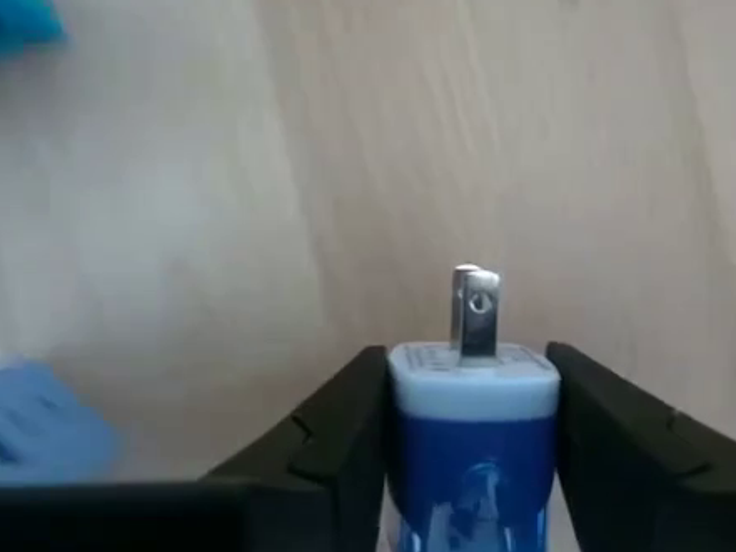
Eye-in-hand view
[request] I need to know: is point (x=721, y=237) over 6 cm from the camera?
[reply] Yes.
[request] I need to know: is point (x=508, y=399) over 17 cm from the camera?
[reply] No.
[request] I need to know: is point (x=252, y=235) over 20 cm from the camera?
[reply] No.
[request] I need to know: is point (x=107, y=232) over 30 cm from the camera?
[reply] No.
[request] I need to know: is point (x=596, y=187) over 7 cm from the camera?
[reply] Yes.
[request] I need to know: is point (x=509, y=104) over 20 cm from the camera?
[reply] No.
